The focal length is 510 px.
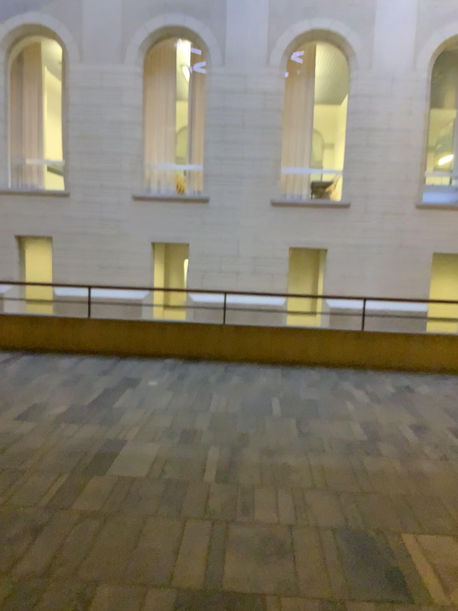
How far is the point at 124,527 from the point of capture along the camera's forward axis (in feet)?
8.94

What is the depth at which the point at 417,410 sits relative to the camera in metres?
4.82

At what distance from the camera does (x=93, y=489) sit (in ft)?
10.2

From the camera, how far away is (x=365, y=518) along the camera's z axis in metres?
2.92

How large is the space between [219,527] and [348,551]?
68cm

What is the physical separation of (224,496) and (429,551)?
1166mm

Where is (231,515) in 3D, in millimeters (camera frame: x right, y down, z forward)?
(19, 1228, 2895)

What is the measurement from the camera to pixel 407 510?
303 cm

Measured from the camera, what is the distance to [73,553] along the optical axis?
2488 mm

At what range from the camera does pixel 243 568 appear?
243 centimetres

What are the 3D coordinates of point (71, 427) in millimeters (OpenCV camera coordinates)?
(-1253, 1028, 4090)

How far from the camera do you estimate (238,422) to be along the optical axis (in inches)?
172

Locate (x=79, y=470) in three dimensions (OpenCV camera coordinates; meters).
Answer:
(-0.98, 1.12, 3.35)

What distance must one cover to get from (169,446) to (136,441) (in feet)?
0.87

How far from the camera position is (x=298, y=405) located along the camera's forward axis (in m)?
4.89
